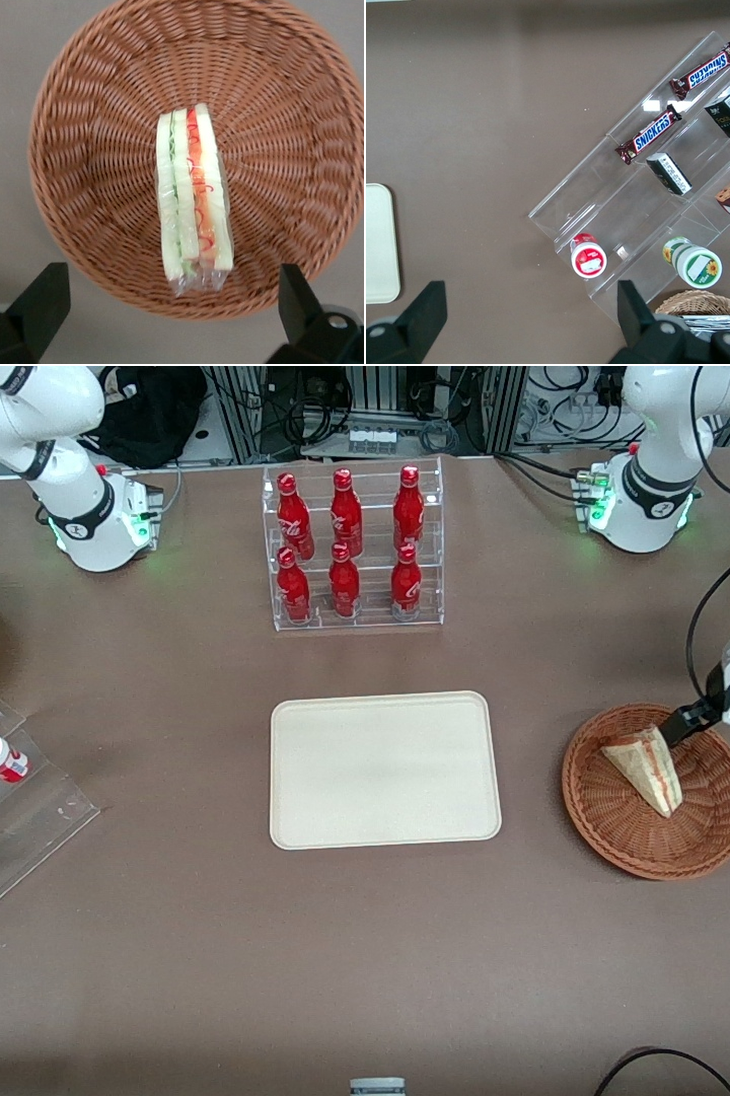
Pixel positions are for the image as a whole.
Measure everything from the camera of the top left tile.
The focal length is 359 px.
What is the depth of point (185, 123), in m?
0.308
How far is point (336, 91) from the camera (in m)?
0.302
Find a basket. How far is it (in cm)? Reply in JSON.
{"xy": [91, 113], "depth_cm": 34.2}
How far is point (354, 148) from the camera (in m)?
0.305
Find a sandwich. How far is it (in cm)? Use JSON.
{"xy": [193, 196], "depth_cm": 26.7}
